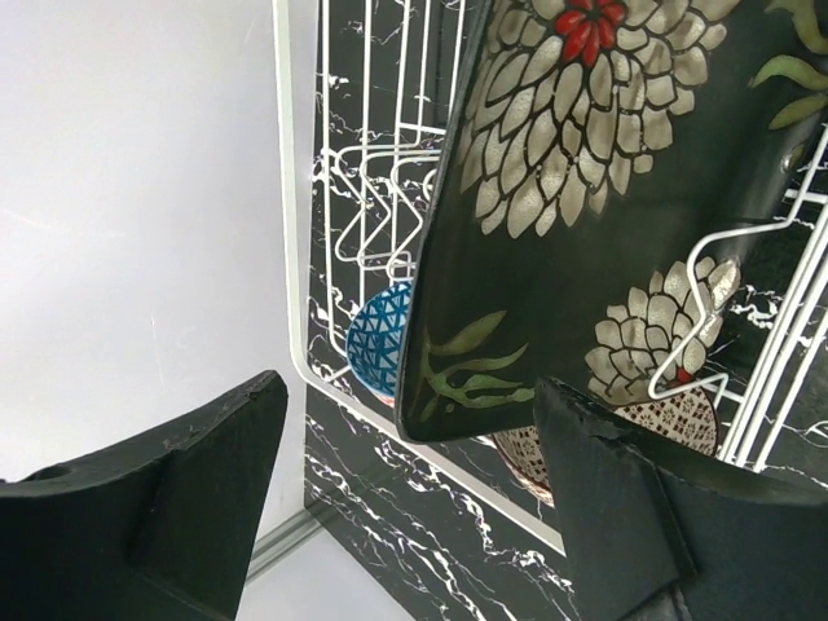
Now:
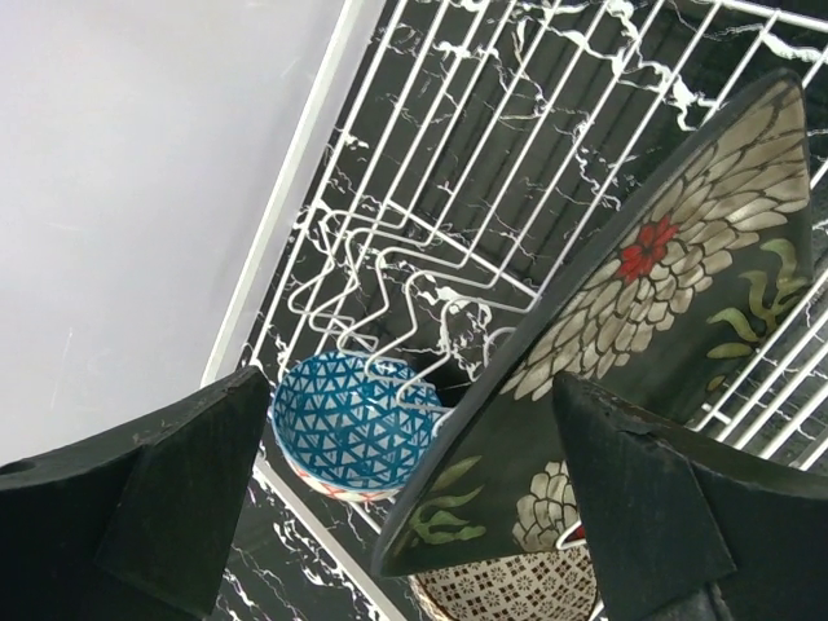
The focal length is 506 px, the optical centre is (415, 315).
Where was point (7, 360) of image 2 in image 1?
[113, 352]
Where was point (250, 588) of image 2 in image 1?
[373, 505]
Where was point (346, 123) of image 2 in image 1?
[323, 65]
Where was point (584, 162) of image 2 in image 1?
hidden
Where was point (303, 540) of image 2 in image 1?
[400, 456]
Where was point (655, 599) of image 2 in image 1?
on the gripper
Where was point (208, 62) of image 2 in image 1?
[174, 54]
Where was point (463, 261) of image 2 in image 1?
hidden
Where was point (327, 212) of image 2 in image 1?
[335, 156]
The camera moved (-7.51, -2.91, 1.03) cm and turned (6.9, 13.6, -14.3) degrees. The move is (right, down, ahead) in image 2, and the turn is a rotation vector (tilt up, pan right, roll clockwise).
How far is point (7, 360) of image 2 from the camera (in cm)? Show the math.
Match in image 1: (113, 352)
Lens distortion: small
With the camera's turn undone = (113, 352) rotated by (-6.9, -13.6, 14.3) degrees = (-92, 318)
Shift in x = -92 - 7 = -99 px
Pixels from centre = -92 - 415 = -507 px
Depth = (focal length * move right - pixels from centre * move ahead) / shift = (506 * (-7.51) - (-507) * 1.03) / (-99) = (-3800.06 - (-522.21)) / (-99) = -3277.85 / (-99) = 33.1 cm
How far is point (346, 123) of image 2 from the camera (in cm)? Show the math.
Match in image 1: (323, 65)
Lens distortion: small
With the camera's turn undone = (323, 65) rotated by (-6.9, -13.6, 14.3) degrees = (261, 95)
Shift in x = 261 - 346 = -85 px
Pixels from centre = 261 - 415 = -154 px
Depth = (focal length * move right - pixels from centre * move ahead) / shift = (506 * (-7.51) - (-154) * 1.03) / (-85) = (-3800.06 - (-158.62)) / (-85) = -3641.44 / (-85) = 42.8 cm
